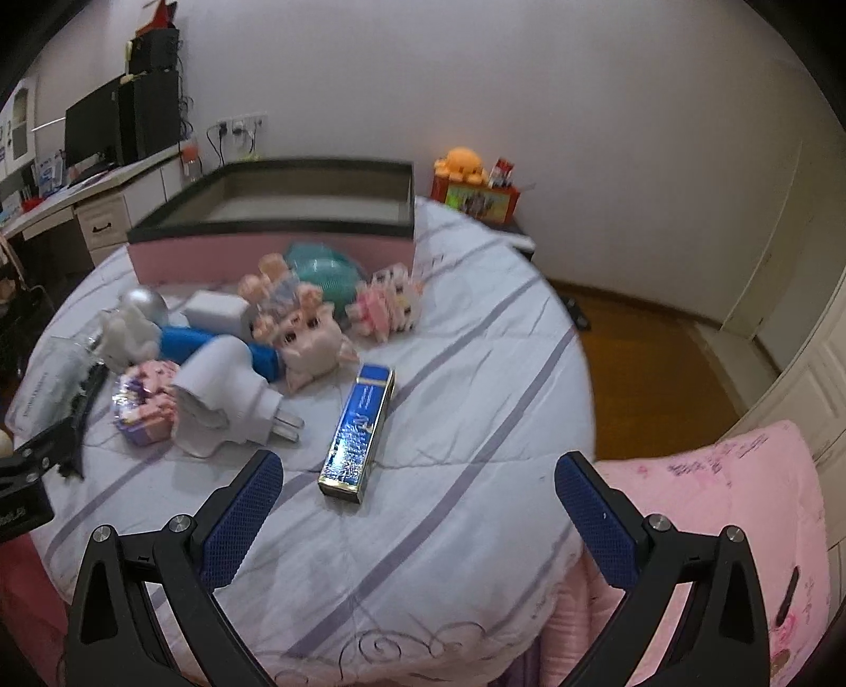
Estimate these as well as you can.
From this photo, how wide is the slim blue box? Answer in inches. Digits only. 0.8
